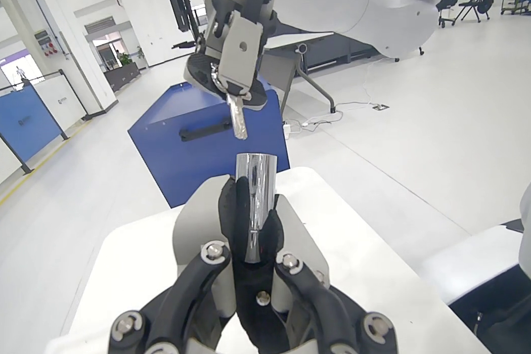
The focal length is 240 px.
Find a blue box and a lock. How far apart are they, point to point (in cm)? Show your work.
Blue box: at (208, 130), depth ≈ 63.0 cm
Lock: at (256, 202), depth ≈ 12.2 cm
Gap across the image ≈ 22.2 cm
Depth gap = 63.0 - 12.2 = 50.8 cm
Total distance = sqrt(gap across the image^2 + depth gap^2) = sqrt(22.2^2 + 50.8^2) = 55.4 cm
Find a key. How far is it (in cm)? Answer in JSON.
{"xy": [238, 120], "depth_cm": 15.0}
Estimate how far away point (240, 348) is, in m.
0.34
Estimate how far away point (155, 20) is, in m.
5.77
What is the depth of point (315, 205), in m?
0.55
